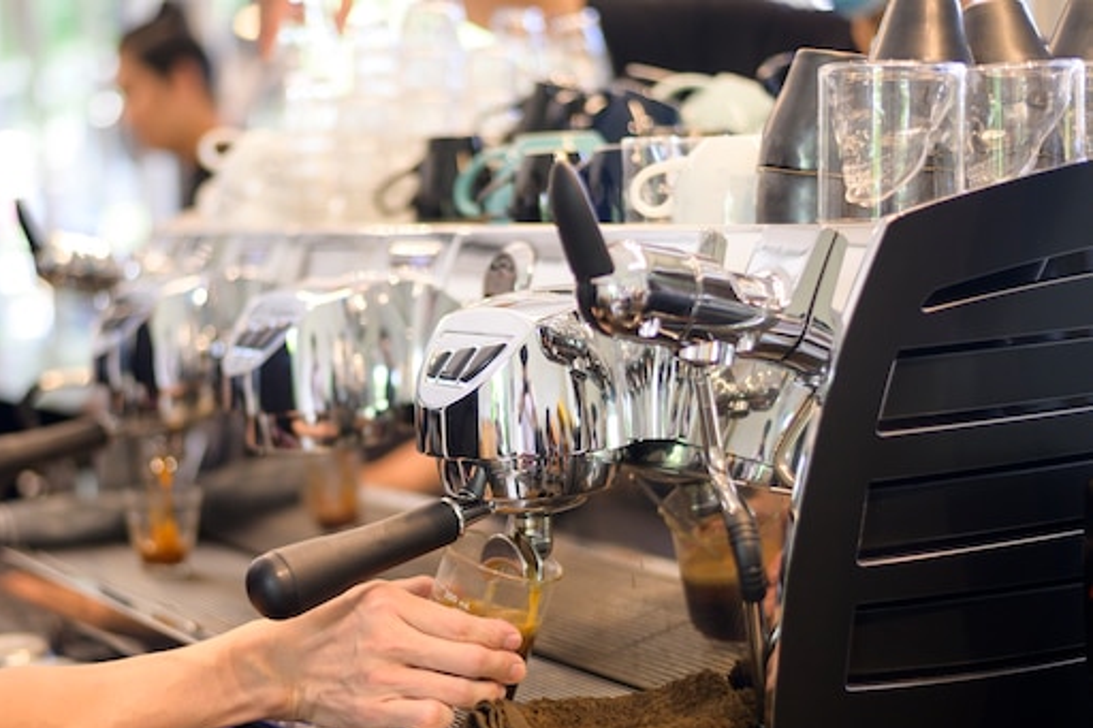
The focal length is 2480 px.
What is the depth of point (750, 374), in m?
1.492
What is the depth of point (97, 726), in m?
1.562
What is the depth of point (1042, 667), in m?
1.490
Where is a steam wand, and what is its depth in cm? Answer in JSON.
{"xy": [737, 528], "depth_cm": 140.7}
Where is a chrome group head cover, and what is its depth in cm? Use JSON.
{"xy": [539, 402], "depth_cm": 148.8}
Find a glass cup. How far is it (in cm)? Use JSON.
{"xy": [494, 588], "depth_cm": 157.3}
